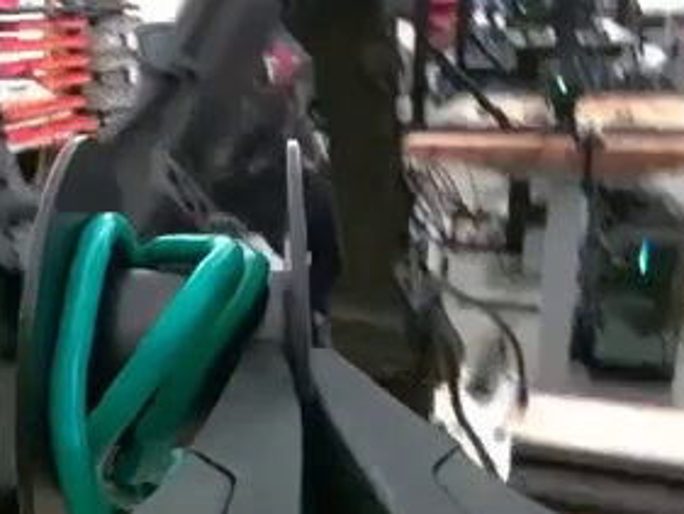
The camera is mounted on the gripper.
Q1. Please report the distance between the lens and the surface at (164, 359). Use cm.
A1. 10.7 centimetres

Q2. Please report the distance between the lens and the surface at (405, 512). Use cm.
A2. 6.4 centimetres

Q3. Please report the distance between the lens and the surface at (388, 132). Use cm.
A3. 50.5 centimetres

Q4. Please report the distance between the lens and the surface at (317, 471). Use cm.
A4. 8.5 centimetres

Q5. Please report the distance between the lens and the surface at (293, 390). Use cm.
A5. 8.8 centimetres

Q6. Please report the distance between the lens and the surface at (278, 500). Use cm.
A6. 6.5 centimetres

